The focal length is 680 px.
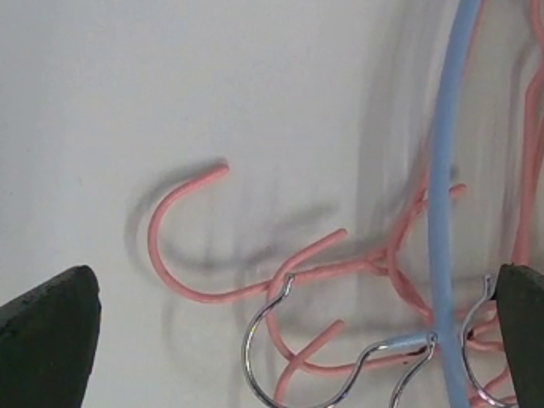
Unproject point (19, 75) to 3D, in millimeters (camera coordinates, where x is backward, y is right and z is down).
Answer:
(-287, -104, -53)

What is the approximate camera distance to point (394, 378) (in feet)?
0.976

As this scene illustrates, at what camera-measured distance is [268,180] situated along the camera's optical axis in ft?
0.974

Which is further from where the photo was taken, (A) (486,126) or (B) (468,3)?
(A) (486,126)

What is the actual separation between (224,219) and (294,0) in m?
0.103

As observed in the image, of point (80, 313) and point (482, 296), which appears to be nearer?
point (80, 313)

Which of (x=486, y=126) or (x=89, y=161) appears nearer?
(x=89, y=161)

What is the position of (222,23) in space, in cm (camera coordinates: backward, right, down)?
(-30.0, -2.1, -7.9)

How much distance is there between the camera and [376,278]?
11.78 inches

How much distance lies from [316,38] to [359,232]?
8.9 cm

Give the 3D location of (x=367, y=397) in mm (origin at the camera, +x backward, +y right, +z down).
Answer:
(-295, 42, 84)

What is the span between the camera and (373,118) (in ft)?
1.001

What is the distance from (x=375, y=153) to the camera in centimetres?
30.4

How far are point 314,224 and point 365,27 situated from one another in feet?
0.305

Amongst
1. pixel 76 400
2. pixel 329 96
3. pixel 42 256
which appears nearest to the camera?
pixel 76 400

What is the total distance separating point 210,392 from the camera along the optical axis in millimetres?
287

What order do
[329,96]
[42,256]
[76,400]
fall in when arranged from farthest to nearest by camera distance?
[329,96] → [42,256] → [76,400]

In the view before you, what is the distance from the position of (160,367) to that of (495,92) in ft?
0.638

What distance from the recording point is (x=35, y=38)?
28.9 cm

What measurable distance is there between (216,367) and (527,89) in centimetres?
19.1

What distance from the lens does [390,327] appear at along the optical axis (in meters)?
0.299

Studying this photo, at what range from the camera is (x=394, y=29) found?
0.310 metres

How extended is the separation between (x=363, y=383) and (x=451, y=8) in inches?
6.93
